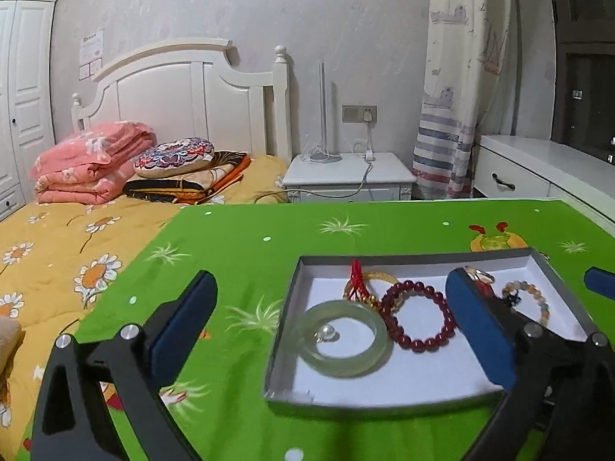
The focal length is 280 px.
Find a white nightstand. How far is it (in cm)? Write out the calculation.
Location: (391, 182)
Endpoints: (283, 178), (414, 176)
Apparent size = √((414 − 283)² + (178 − 176)²) = 131 px
Actual size ≈ 52.3 cm
Distance = focal length × actual size / apparent size = 280 × 52.3 / 131 = 111.8 cm
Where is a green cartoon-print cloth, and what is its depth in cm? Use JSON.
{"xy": [251, 247], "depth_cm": 36.3}
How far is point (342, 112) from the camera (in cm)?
135.1
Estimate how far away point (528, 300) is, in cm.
23.2
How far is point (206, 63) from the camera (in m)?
1.20
